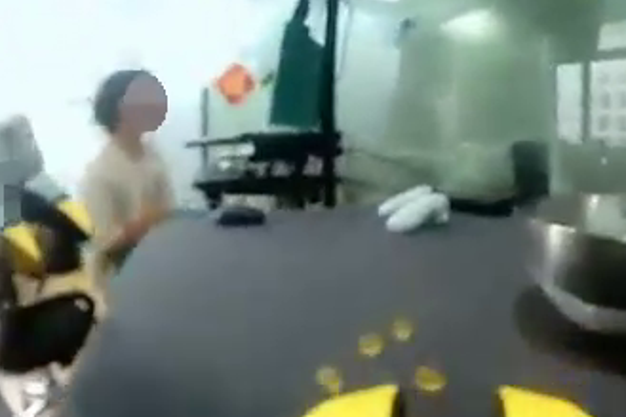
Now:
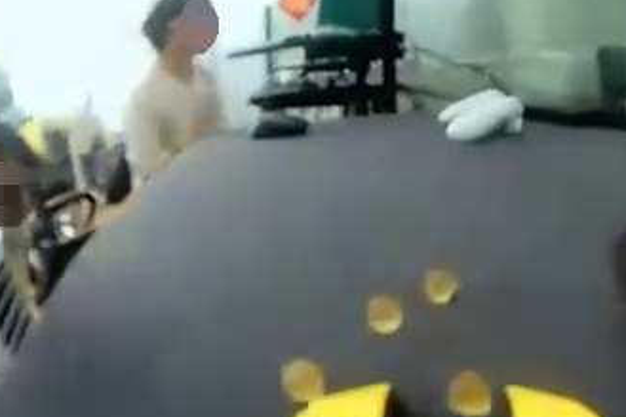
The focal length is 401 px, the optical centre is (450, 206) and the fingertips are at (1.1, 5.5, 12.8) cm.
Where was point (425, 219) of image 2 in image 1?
[380, 292]
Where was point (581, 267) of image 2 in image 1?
[496, 316]
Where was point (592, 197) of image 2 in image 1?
[503, 269]
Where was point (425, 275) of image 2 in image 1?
[388, 325]
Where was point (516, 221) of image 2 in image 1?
[446, 291]
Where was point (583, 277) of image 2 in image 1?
[493, 321]
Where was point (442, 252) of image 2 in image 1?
[391, 310]
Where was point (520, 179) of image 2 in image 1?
[448, 260]
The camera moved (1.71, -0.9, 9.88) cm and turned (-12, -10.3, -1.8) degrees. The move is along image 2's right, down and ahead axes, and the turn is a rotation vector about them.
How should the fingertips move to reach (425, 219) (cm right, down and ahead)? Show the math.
In image 1: (380, 292)
Lens distortion: too large to triangulate
Depth ≈ 27.5 cm
Right of the camera = (x - centre x) * depth / focal length = (425 - 450) * 27.5 / 401 = -1.7 cm
Down from the camera = (y - centre y) * depth / focal length = (219 - 206) * 27.5 / 401 = 0.9 cm
Offset = (right, down, depth) - fingertips = (-1.7, 0.9, 27.5) - (1.1, 5.5, 12.8) = (-2.8, -4.6, 14.7) cm
Between the fingers? no
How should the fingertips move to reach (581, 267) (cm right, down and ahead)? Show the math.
In image 1: (496, 316)
Lens distortion: too large to triangulate
Depth ≈ 21.0 cm
Right of the camera ≈ 7.2 cm
Down from the camera ≈ 3.3 cm
Offset = (right, down, depth) - fingertips = (7.2, 3.3, 21.0) - (1.1, 5.5, 12.8) = (6.1, -2.2, 8.2) cm
Between the fingers? no
